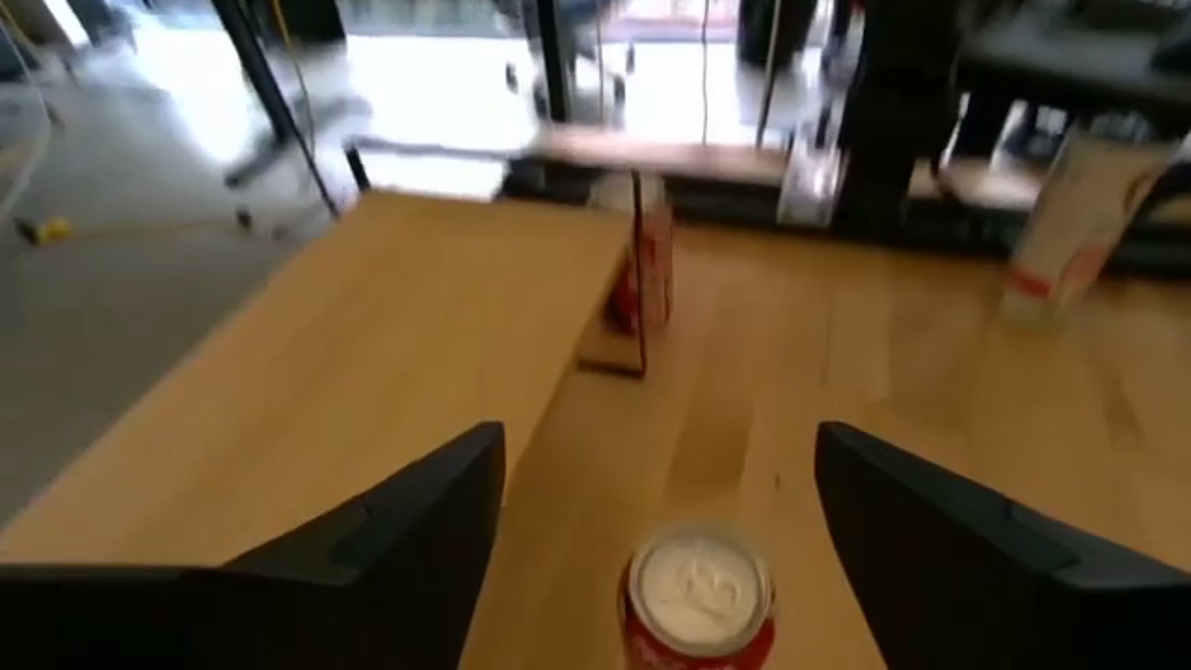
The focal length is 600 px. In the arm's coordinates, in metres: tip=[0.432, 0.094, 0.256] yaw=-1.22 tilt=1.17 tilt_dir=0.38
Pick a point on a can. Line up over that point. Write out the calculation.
Can: at (695, 600)
Where the gripper would land: below the picture
Offset right in the picture ~ 0.015 m
Offset up in the picture ~ 0.033 m
Picture right, in the arm's axes = (cos(yaw), sin(yaw)) = (cos(-1.22), sin(-1.22)) = (0.344, -0.939)
Picture up, in the arm's axes = (-sin(yaw), cos(yaw)) = (0.939, 0.344)
Move = offset right * picture right + offset up * picture up = 0.015 * (0.344, -0.939) + 0.033 * (0.939, 0.344) = (0.036, -0.003) m
Goal = tip + move = (0.432, 0.094) + (0.036, -0.003) = (0.468, 0.091) m
Distance to move = sqrt(0.036**2 + (-0.003)**2) = 0.036 m
Lined up already (within 0.02 m)? 0.036 >= 0.02, so no
